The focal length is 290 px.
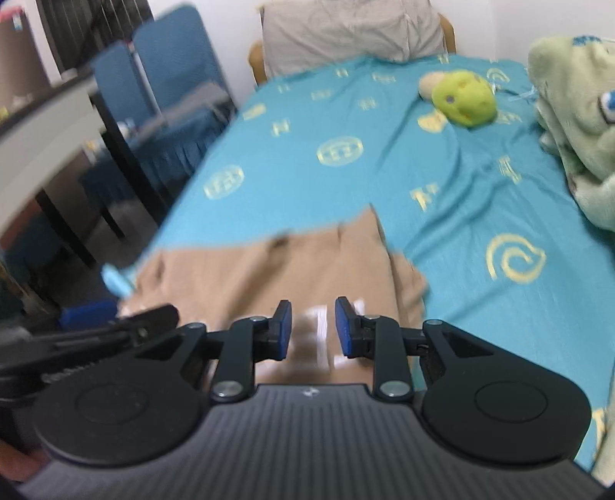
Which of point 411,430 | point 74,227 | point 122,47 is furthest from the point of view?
point 74,227

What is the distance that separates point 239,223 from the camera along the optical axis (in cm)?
38.0

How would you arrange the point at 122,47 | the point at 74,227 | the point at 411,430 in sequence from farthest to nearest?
the point at 74,227 > the point at 122,47 > the point at 411,430

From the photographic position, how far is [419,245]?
0.865 ft

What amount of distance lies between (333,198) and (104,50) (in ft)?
5.914

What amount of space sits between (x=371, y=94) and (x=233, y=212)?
1.540 feet

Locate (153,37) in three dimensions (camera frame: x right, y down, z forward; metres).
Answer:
(-0.770, -0.970, 0.958)

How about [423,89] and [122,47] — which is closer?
[423,89]

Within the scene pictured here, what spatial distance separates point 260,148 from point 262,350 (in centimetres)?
51.4

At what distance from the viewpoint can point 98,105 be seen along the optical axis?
0.586m

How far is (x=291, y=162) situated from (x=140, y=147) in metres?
0.828

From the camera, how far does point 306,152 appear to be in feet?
1.563

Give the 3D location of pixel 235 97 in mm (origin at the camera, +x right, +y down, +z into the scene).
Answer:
(-377, -686, 1233)

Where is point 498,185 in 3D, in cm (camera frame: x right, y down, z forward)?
(24.4, -6.9, 31.3)

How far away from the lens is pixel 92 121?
0.572 metres

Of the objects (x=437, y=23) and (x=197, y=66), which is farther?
(x=197, y=66)

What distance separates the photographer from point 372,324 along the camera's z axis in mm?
99

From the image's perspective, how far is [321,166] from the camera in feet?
1.412

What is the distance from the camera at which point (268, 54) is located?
0.928m

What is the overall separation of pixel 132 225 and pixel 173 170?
590mm

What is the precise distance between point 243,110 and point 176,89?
655 millimetres

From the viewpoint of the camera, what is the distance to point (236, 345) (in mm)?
77

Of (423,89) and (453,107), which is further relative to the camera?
(423,89)
